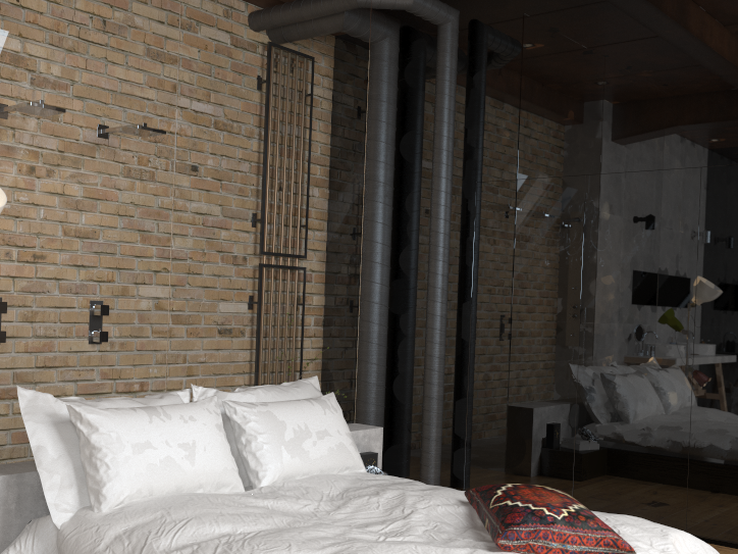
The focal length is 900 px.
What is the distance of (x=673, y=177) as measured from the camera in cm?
509

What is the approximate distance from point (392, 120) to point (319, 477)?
294 cm

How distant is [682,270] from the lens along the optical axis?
16.5 feet

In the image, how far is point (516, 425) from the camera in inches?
220

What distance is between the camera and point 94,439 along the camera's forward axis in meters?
3.22

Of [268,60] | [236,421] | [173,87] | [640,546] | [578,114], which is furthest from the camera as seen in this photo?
[578,114]

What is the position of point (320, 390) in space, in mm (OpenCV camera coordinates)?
(-270, 629, 5000)

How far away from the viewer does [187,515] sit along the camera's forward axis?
10.2ft

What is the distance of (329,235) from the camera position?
16.6 ft

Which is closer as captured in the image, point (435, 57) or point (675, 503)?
point (675, 503)

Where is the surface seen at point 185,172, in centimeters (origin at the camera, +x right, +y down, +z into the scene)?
(-86, -49, 423)

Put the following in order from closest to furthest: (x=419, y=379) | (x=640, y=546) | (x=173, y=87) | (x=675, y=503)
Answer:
(x=640, y=546)
(x=173, y=87)
(x=675, y=503)
(x=419, y=379)

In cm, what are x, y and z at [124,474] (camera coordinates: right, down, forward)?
(-88, 71, 321)

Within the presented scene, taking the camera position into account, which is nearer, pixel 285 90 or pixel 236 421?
pixel 236 421

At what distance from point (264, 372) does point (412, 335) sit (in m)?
1.69

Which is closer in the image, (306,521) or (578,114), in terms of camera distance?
(306,521)

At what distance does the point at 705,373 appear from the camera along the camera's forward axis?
4919 mm

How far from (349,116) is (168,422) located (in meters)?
2.35

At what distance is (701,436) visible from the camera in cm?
491

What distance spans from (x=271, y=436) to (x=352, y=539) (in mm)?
972

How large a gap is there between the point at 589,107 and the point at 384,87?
54.6 inches

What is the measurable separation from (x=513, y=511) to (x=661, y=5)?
3359mm

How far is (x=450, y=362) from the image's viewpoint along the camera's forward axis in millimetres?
5919
